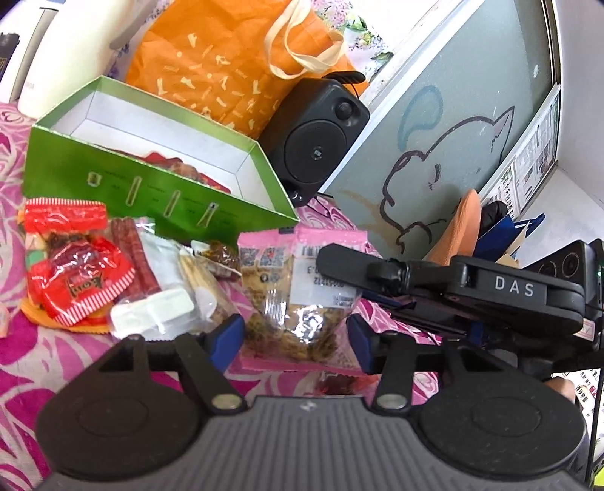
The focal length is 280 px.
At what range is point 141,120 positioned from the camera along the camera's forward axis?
0.32 meters

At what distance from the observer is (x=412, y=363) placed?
77mm

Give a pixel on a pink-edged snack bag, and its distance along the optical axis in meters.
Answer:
(298,298), 0.138 meters

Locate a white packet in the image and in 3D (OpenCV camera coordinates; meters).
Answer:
(151, 314), at (-0.092, 0.036, 0.141)

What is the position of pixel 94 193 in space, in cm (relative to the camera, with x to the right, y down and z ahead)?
(-18.2, -4.8, 18.0)

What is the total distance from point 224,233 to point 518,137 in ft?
5.04

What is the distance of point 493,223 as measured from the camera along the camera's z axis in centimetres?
120.4

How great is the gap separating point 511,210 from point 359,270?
2037 mm

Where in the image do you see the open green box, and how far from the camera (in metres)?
(151, 193), 0.206 metres

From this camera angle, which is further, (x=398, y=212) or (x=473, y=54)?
(x=398, y=212)

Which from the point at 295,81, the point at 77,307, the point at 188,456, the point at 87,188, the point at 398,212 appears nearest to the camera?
the point at 188,456

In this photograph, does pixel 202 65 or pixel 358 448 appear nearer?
pixel 358 448

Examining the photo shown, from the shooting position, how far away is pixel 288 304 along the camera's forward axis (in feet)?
0.45

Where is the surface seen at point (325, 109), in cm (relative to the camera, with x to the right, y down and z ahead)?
(2.4, -23.2, 41.9)

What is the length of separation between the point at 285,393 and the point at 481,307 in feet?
0.49

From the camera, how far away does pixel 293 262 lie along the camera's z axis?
0.14 m

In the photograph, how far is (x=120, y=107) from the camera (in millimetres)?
290

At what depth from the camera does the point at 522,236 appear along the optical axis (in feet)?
3.10

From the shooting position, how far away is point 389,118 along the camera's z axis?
659 millimetres

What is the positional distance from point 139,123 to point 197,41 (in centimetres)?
15.0

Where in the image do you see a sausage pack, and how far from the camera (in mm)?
[140,257], 161 mm
